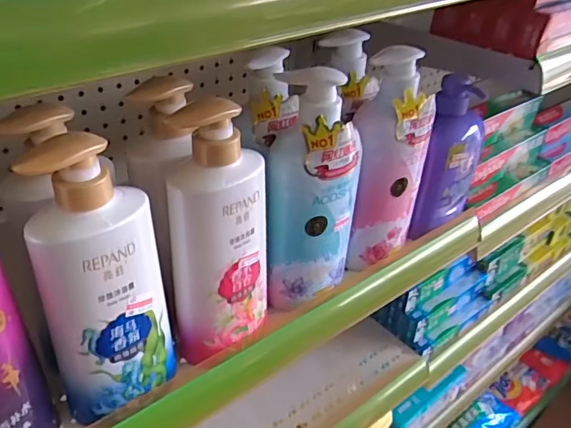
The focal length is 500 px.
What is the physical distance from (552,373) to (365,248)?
1485mm

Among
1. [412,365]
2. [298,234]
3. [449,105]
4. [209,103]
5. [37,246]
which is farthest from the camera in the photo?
[412,365]

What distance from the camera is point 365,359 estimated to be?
82.5 cm

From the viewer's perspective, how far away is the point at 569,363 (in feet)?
5.715

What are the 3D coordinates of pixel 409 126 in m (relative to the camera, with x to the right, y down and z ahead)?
(0.115, -0.082, 0.474)

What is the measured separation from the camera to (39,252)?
0.976 feet

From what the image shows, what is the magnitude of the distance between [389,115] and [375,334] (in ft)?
1.631

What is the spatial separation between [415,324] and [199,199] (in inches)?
22.64

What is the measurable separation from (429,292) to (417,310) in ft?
0.130

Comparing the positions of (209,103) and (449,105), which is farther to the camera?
(449,105)

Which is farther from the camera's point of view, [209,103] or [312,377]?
[312,377]

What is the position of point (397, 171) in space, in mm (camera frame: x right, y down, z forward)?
(108, -41, 493)

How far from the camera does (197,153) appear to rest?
35.7 centimetres

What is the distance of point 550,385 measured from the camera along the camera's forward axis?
65.13 inches

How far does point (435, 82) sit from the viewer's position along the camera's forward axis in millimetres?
560

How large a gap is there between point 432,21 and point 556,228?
72.9 centimetres

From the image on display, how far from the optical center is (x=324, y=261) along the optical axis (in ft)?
1.558

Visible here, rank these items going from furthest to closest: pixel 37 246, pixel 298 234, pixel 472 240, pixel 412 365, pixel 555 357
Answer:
pixel 555 357, pixel 412 365, pixel 472 240, pixel 298 234, pixel 37 246

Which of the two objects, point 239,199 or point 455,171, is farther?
point 455,171

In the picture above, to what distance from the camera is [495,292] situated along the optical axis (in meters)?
0.981

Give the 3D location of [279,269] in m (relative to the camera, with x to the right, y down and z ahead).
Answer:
(-0.006, 0.053, 0.474)

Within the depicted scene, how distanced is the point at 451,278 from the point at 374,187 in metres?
0.461

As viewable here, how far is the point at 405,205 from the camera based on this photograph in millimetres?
536
